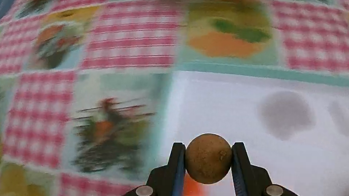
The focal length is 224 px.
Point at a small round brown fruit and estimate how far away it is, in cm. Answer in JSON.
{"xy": [207, 157], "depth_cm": 11.2}
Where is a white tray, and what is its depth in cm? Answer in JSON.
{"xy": [225, 104], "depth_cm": 22.2}
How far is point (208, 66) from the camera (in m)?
0.211
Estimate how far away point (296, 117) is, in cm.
21.4
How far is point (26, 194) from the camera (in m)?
0.187
